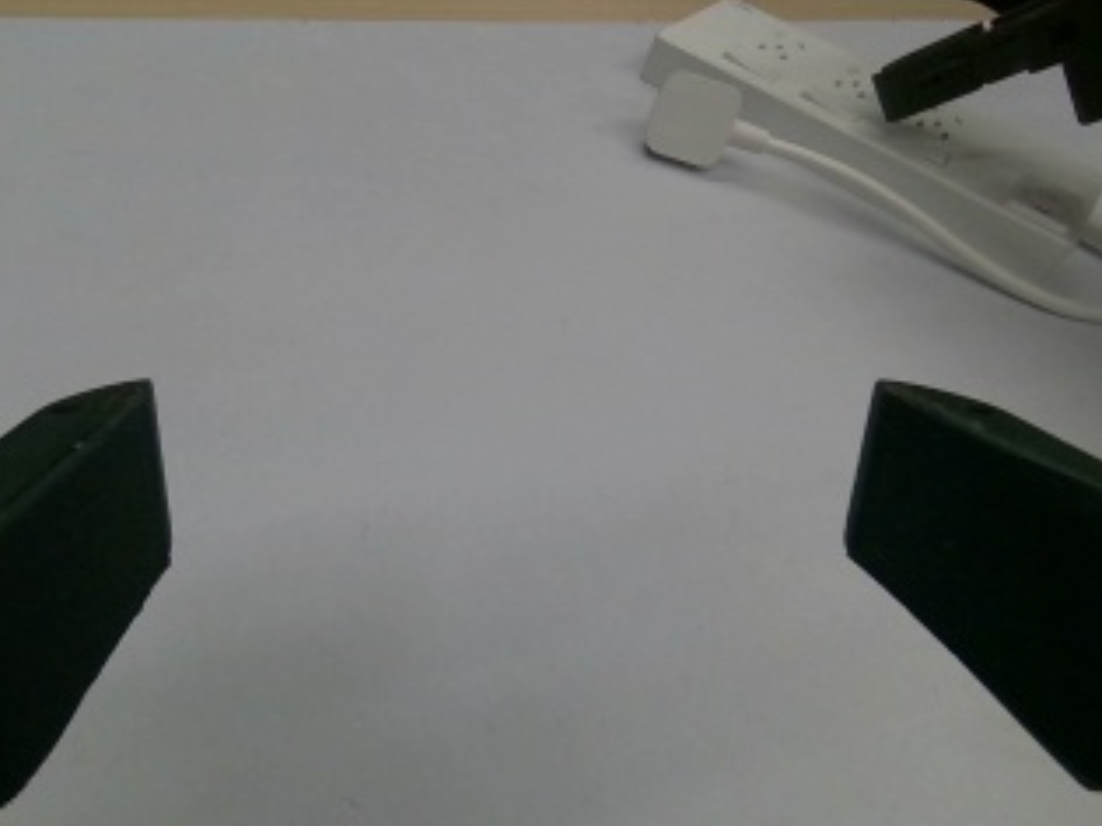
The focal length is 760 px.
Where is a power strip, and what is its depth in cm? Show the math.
Pixel: (1012, 194)
Opposite edges: (673, 29), (1079, 233)
Size in pixels = sqrt((1079 - 673)^2 + (233 - 29)^2) = 454 px
Real size ≈ 21.0 cm
Depth = focal length * real size / size in pixels = 760 * 21.0 / 454 = 35.2 cm
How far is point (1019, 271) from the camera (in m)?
0.335
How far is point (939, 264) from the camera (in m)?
0.337
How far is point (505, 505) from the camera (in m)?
0.218
